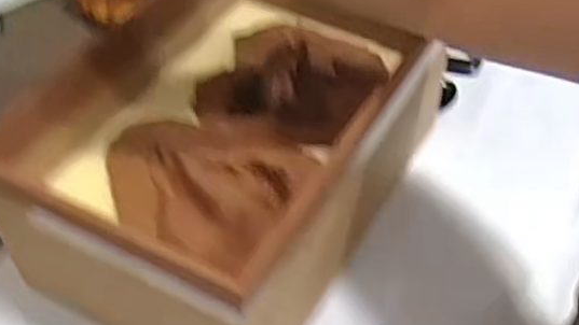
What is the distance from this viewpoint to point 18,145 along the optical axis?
1.376 feet

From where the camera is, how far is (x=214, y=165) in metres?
0.47

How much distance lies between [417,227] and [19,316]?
0.27m

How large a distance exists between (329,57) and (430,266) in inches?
6.54

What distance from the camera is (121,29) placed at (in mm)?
472

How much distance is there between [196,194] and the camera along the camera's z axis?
1.530 ft

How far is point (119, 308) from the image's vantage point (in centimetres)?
44.3

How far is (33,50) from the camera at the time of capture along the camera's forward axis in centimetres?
65.1

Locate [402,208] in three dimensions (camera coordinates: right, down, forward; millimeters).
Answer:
(81, 33, 534)

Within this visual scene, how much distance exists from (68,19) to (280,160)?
302mm

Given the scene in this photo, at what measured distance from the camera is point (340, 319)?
0.45 metres

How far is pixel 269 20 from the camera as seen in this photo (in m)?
0.55

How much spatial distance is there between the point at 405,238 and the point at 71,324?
228 millimetres

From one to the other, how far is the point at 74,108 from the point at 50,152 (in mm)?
29

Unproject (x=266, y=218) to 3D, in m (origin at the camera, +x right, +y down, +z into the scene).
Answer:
(-0.013, 0.035, 0.462)

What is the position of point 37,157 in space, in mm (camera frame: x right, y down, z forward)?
(-139, -3, 428)

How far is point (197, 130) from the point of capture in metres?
0.49

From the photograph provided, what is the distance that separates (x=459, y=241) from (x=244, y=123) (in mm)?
174
